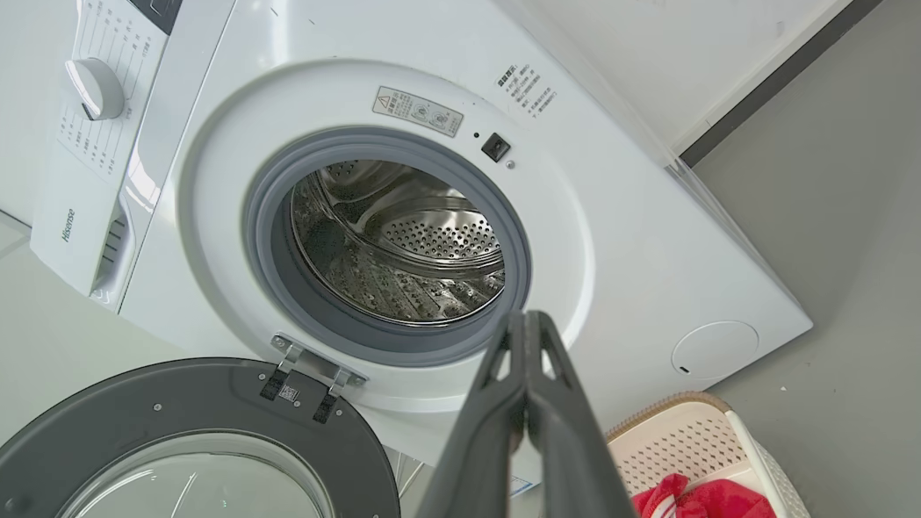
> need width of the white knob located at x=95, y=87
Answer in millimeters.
38 millimeters
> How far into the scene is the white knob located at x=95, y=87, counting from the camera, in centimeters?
38.4 centimeters
